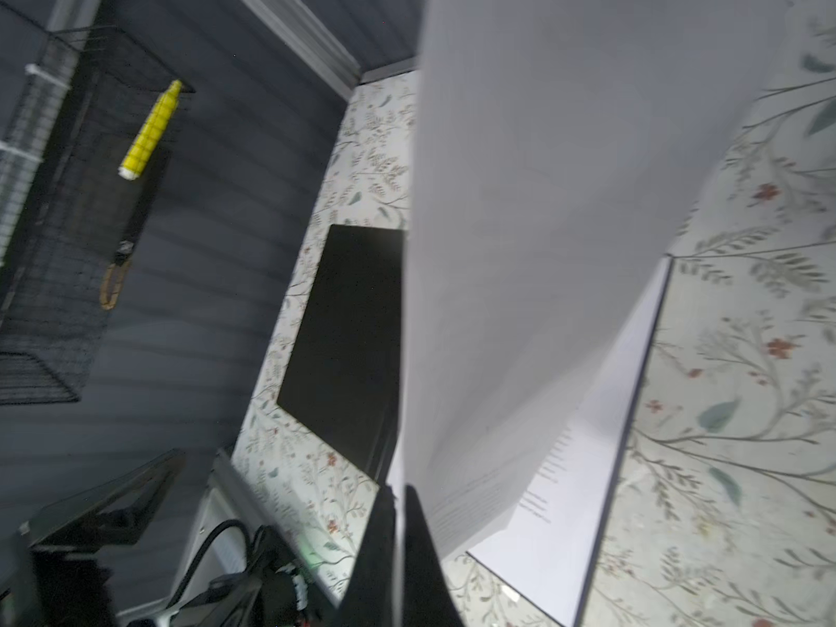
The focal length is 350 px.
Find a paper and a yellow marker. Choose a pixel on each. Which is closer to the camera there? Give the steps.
Paper: at (536, 554), depth ≈ 31.0 cm
Yellow marker: at (136, 160), depth ≈ 37.6 cm
Compare the depths: 31.0 < 37.6
Closer to the camera: paper
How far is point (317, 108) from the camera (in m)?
0.69
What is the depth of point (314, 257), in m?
0.63
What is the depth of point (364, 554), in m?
0.07
